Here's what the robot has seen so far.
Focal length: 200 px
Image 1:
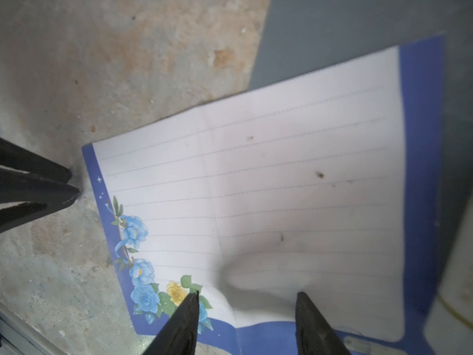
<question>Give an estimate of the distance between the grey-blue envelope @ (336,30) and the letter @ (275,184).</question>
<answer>Somewhere around 5.4 cm.</answer>
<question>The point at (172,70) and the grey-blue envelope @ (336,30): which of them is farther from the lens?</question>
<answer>The point at (172,70) is farther.</answer>
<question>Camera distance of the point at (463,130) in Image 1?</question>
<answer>Around 6.0 cm.</answer>
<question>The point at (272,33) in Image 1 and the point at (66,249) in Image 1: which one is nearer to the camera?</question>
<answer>Pretty sure it's the point at (272,33) in Image 1.</answer>
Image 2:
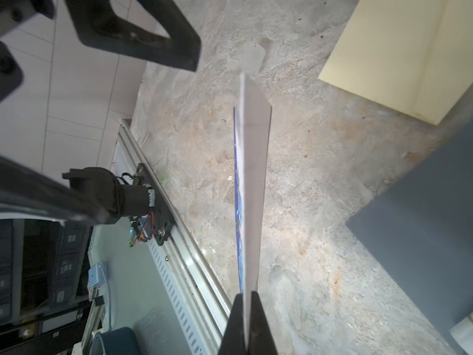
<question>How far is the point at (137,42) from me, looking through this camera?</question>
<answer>Its depth is about 10.8 cm.</answer>
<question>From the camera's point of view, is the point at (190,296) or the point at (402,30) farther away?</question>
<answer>Probably the point at (190,296).</answer>
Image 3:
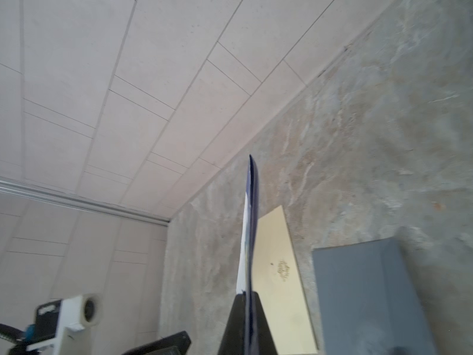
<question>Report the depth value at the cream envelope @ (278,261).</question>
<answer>Its depth is about 34.4 cm.</answer>
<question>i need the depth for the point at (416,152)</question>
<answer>I'd say 24.1 cm.</answer>
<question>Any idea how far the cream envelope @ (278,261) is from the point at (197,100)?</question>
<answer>Estimated: 38.1 cm.</answer>
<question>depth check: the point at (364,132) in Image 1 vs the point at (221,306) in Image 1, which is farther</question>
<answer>It's the point at (221,306) in Image 1.</answer>
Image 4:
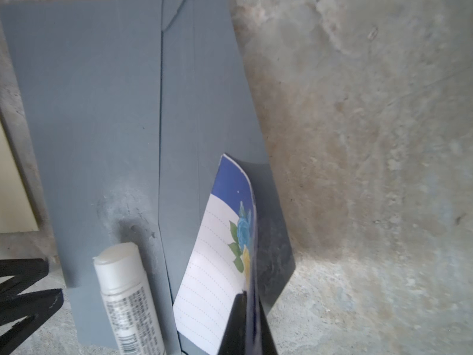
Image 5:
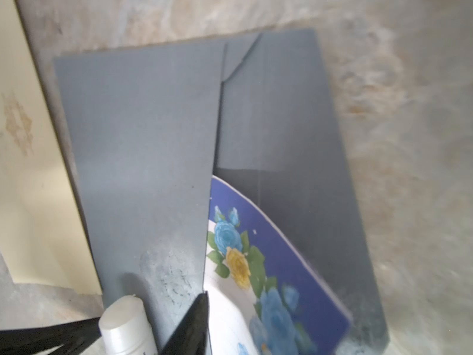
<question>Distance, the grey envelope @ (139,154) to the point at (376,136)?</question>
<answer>It comes to 10.6 cm.</answer>
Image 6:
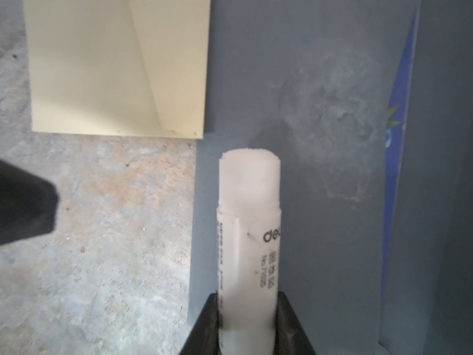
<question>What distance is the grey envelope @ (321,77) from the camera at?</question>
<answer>It's roughly 8.5 cm from the lens.</answer>
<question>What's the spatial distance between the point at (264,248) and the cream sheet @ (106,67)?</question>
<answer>Estimated: 11.6 cm.</answer>
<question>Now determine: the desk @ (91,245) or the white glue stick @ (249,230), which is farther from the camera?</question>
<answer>The desk is more distant.</answer>
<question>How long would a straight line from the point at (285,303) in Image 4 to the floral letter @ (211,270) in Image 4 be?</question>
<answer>That's roughly 4.9 cm.</answer>
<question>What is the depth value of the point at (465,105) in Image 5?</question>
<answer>6.3 cm from the camera.</answer>
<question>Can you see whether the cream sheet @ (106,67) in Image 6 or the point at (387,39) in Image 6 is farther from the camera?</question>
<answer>The cream sheet @ (106,67) in Image 6 is the more distant one.</answer>
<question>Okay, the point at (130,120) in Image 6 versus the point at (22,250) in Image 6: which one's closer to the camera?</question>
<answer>the point at (130,120) in Image 6</answer>
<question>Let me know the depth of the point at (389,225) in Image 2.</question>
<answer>I'd estimate 15.8 cm.</answer>
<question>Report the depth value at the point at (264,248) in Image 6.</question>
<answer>6.9 cm from the camera.</answer>
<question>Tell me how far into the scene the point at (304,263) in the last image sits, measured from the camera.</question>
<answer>I'd estimate 8.9 cm.</answer>
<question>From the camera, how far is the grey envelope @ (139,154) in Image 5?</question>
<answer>Depth: 10.5 cm.</answer>
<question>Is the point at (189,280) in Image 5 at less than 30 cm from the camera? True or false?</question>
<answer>True.</answer>
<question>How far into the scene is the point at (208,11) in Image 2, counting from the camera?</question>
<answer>Around 35.8 cm.</answer>
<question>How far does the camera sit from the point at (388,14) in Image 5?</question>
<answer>Roughly 6.6 cm from the viewpoint.</answer>
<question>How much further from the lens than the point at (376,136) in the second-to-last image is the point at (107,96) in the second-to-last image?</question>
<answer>It's 3.4 cm farther away.</answer>
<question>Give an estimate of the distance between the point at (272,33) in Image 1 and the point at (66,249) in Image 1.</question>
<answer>19.4 cm</answer>
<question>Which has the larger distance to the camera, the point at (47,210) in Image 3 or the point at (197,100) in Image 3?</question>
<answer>Looks like the point at (47,210) in Image 3.</answer>
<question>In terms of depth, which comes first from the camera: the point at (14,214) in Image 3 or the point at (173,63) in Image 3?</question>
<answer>It's the point at (173,63) in Image 3.</answer>
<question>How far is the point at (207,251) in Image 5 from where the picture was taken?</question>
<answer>About 10.0 cm.</answer>
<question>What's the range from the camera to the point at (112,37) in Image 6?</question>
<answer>10.8 cm or so.</answer>
